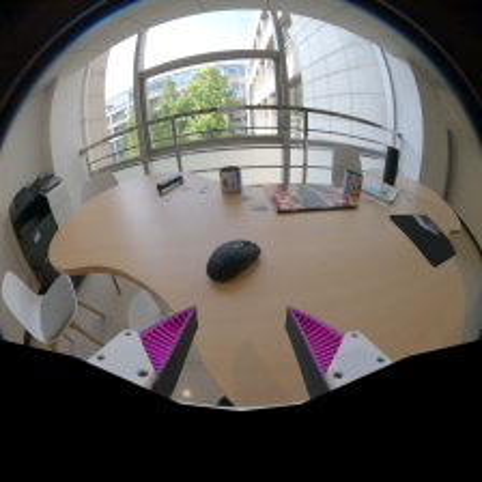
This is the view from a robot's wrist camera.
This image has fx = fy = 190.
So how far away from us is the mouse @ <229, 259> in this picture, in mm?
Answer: Approximately 317mm.
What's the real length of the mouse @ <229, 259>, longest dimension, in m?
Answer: It measures roughly 0.09m.
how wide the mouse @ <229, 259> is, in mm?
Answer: Best guess: 56mm.
